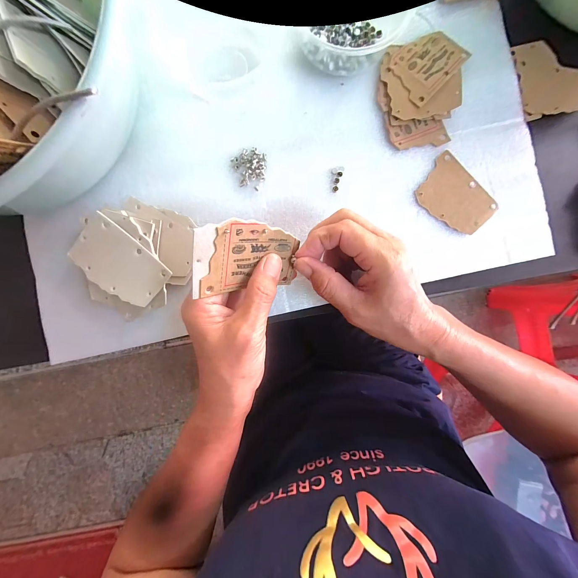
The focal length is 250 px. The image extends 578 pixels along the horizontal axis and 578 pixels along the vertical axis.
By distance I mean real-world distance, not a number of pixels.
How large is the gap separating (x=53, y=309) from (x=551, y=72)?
1.867 ft

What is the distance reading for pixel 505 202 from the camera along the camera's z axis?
254mm

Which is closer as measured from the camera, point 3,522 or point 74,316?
point 74,316

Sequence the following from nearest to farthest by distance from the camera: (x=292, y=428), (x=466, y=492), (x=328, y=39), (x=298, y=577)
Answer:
(x=298, y=577) < (x=466, y=492) < (x=328, y=39) < (x=292, y=428)

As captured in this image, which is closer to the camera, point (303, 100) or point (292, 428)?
point (303, 100)

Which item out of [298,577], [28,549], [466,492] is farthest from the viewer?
[28,549]

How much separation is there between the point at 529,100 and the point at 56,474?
1668 millimetres

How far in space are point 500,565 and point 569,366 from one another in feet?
4.320

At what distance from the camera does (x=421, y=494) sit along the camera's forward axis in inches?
7.36

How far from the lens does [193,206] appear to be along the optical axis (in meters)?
0.256

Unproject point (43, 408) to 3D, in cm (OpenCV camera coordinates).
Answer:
(-100.0, 48.4, 103.5)

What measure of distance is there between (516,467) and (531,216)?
19.67 inches

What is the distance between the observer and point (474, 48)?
257mm

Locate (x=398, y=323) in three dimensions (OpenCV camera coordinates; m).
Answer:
(0.082, 0.026, 0.192)

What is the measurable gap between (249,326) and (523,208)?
0.294 m

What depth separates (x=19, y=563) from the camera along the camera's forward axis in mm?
1028

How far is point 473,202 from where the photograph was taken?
0.827ft

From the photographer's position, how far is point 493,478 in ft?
1.616

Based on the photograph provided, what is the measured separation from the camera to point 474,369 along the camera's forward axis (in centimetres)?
20.9

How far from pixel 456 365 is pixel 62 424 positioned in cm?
143.3

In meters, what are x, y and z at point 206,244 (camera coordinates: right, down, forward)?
(-0.053, -0.029, 0.164)

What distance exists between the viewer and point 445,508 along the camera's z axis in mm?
173

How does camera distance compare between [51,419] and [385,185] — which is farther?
[51,419]
